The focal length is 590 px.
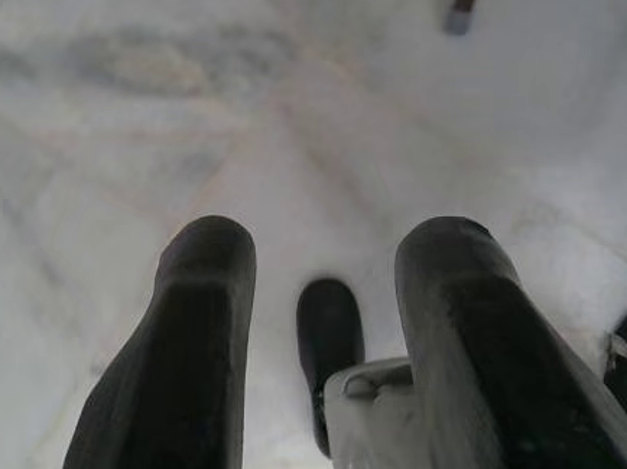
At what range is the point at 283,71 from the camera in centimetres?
61.9

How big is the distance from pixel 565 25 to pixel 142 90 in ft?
1.493

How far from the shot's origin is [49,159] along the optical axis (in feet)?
2.033

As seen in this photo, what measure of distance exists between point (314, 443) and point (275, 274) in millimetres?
185

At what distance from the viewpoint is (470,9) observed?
1.925ft

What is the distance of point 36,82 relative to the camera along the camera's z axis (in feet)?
2.027

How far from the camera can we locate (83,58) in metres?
0.617

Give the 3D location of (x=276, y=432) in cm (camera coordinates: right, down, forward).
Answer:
(-4.0, 21.2, 62.7)

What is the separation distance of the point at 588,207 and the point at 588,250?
46 millimetres

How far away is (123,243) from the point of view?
622 millimetres

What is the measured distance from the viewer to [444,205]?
2.048ft

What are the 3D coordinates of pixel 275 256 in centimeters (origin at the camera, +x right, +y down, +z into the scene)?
(-4.2, 2.3, 62.4)

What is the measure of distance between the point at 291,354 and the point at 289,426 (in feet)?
0.253

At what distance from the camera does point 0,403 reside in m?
0.625

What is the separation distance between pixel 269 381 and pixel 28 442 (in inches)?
10.80

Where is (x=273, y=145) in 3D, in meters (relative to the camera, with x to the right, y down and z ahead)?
(-0.043, -0.096, 0.621)

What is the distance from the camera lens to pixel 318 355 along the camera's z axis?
1.957 ft

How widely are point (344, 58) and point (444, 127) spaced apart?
12.9 cm
